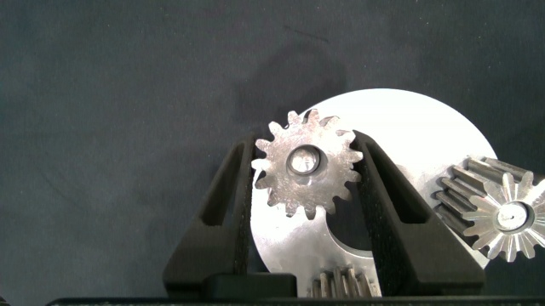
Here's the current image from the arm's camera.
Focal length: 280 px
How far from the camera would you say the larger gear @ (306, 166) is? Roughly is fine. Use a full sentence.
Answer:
The larger gear @ (306, 166) lies at roughly 11 cm from the camera.
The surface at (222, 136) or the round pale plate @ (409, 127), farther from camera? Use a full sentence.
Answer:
When the surface at (222, 136) and the round pale plate @ (409, 127) are compared by camera distance, the farther is the surface at (222, 136).
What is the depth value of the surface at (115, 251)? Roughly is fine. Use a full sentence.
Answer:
The camera sees the surface at (115, 251) at a depth of 18 cm.
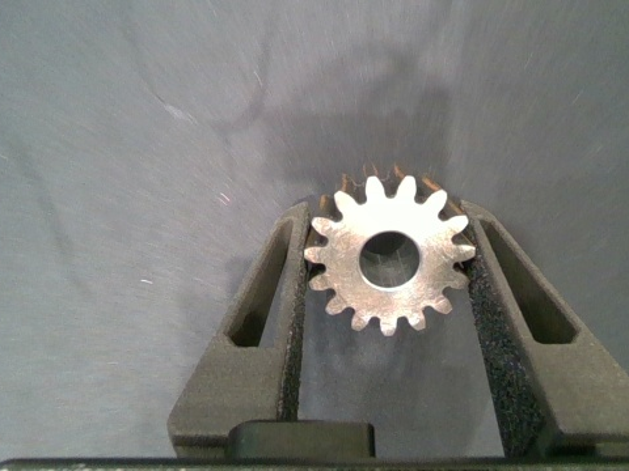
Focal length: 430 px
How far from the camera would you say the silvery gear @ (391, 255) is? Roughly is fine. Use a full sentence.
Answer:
The silvery gear @ (391, 255) lies at roughly 12 cm from the camera.
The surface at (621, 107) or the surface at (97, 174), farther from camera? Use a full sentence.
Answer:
When the surface at (621, 107) and the surface at (97, 174) are compared by camera distance, the farther is the surface at (97, 174).
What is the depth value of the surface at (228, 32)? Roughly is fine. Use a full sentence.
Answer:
The camera sees the surface at (228, 32) at a depth of 13 cm.
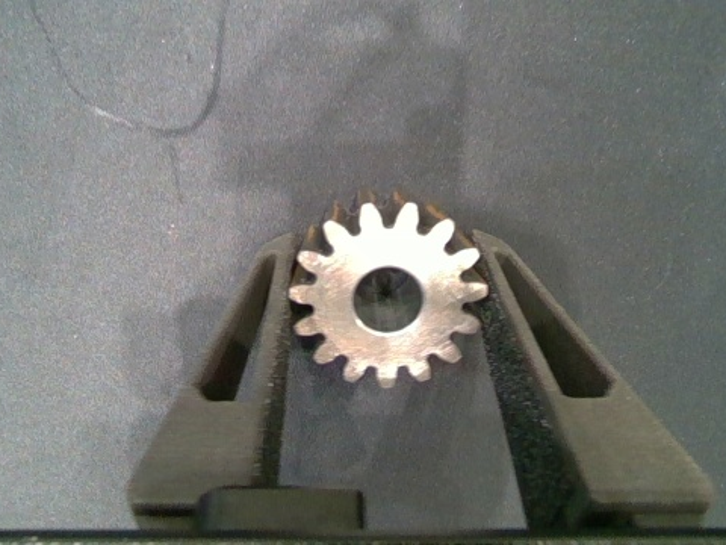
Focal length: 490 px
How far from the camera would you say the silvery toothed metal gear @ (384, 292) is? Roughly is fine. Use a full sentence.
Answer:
The silvery toothed metal gear @ (384, 292) lies at roughly 11 cm from the camera.
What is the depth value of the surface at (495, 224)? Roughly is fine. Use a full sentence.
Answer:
The camera sees the surface at (495, 224) at a depth of 12 cm.
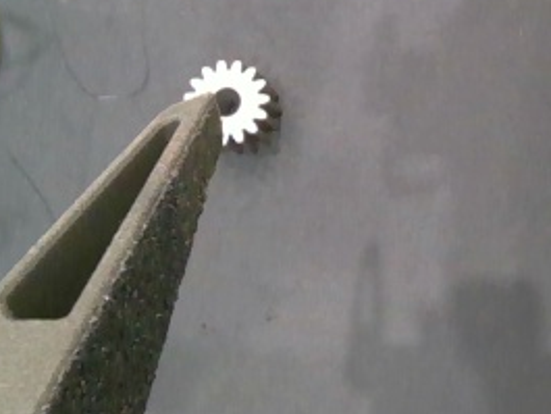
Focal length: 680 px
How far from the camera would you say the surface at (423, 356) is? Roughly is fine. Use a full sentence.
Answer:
The surface at (423, 356) lies at roughly 33 cm from the camera.
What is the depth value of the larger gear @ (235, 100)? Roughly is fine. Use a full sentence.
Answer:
The camera sees the larger gear @ (235, 100) at a depth of 34 cm.
